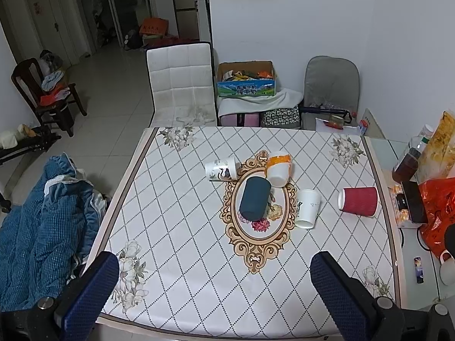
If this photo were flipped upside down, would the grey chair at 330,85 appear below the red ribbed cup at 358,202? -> Yes.
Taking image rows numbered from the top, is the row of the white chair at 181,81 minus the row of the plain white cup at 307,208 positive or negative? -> Negative.
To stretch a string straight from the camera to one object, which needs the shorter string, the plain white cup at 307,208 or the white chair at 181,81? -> The plain white cup.
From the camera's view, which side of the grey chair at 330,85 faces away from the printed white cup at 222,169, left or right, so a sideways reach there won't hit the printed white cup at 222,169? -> Right.
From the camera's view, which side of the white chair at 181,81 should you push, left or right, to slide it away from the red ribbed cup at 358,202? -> Right.
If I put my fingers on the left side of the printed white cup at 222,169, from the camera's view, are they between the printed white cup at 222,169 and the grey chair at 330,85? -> No.
